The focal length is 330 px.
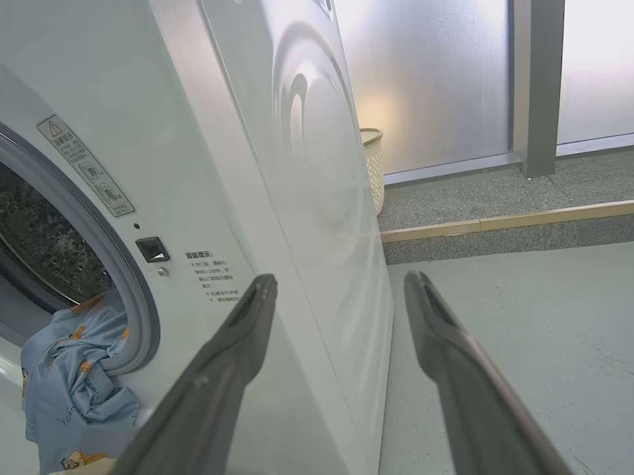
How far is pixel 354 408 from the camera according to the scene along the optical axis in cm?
43.5

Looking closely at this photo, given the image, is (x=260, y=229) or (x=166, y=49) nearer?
(x=166, y=49)

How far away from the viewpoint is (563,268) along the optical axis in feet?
2.664

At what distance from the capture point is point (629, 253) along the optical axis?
78.5cm

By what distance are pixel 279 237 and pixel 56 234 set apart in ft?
1.515

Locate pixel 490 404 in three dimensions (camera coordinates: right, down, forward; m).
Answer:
(0.037, 0.036, 0.066)

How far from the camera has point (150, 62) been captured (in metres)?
0.188

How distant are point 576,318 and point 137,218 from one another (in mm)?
843

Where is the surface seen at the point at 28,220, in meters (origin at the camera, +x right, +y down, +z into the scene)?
(-0.443, -0.026, 0.516)

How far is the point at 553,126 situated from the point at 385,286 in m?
0.745

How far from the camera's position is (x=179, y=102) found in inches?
7.74

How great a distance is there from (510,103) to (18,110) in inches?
47.46

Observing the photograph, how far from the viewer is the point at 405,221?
1006 millimetres

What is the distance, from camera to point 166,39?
7.18 inches

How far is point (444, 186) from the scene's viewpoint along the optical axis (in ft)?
3.731

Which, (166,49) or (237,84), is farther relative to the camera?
(237,84)

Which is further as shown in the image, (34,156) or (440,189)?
(440,189)
